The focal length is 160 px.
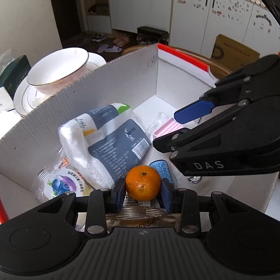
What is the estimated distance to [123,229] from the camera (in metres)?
0.059

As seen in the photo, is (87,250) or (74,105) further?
(74,105)

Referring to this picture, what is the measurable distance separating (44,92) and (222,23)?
1653 mm

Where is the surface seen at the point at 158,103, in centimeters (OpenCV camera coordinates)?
(3.4, -6.6, 28.7)

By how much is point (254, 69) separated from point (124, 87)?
173 mm

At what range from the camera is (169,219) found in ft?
0.459

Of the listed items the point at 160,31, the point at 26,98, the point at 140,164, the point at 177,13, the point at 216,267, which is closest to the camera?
the point at 216,267

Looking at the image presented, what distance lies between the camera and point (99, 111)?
0.179m

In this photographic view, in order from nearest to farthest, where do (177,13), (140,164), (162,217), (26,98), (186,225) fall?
(186,225) → (162,217) → (140,164) → (26,98) → (177,13)

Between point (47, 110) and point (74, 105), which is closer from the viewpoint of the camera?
point (47, 110)

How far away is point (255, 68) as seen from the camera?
114mm

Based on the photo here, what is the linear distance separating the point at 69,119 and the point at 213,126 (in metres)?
0.160

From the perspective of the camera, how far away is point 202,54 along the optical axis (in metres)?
1.490

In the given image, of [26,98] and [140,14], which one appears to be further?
[140,14]

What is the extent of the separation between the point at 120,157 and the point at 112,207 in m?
0.088

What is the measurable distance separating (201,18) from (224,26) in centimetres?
25.1

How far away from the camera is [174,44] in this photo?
162.7 cm

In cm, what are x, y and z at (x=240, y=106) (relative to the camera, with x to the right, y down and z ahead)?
(6.6, -2.2, 9.0)

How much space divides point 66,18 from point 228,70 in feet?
9.472

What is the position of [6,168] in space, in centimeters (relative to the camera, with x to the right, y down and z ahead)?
(-15.7, 3.2, 13.8)

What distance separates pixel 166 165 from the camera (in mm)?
199

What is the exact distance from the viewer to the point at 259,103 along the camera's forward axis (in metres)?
0.077

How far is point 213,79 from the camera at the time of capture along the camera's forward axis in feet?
0.600
